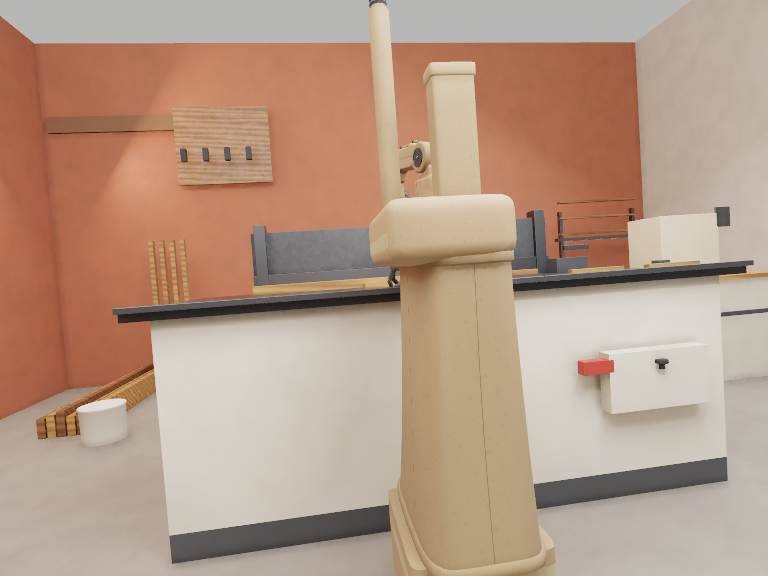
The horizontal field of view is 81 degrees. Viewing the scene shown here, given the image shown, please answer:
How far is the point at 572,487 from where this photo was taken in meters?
1.682

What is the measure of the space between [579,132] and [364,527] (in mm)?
4820

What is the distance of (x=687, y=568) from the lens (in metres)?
1.301

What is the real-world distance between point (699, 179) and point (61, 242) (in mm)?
6185

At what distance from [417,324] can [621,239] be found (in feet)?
15.909

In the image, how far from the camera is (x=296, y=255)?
2462 millimetres

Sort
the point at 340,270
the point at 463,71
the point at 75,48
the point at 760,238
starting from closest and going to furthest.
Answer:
the point at 463,71, the point at 340,270, the point at 760,238, the point at 75,48

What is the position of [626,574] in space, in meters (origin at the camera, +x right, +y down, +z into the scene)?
(0.703, 0.831, 1.295)

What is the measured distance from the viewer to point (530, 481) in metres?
1.008

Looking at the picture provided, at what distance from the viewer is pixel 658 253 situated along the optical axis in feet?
7.333

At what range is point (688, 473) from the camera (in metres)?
1.747

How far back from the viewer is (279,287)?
221.5 centimetres

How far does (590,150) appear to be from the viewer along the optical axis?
196.79 inches

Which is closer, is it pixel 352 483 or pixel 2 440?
pixel 352 483

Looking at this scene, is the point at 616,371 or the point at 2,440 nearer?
the point at 616,371

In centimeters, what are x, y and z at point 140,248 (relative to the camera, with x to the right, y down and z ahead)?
(-239.1, -38.8, 438.6)

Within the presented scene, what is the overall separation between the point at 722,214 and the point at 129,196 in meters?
4.720

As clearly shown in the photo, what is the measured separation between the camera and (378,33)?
1.086m

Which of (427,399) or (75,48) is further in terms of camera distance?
(75,48)

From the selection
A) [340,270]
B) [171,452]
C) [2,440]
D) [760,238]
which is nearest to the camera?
[171,452]

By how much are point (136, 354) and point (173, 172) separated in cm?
183.3

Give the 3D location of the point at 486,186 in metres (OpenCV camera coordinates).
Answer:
(1.112, -1.101, 4.846)

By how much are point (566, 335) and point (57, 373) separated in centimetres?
454.6
